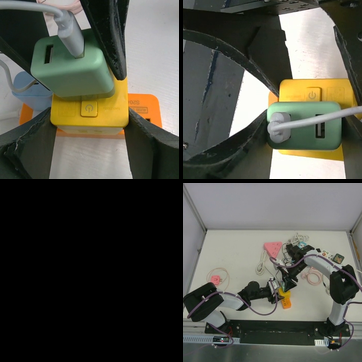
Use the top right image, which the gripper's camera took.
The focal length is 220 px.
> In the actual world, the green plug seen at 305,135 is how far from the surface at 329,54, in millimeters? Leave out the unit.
153
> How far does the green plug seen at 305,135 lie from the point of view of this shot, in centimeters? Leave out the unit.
11.9
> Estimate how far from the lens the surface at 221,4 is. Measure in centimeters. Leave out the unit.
33.7
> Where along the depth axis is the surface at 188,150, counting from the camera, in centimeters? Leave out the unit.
37.2
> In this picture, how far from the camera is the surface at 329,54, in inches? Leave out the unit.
9.8
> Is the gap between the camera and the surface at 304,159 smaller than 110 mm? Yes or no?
no
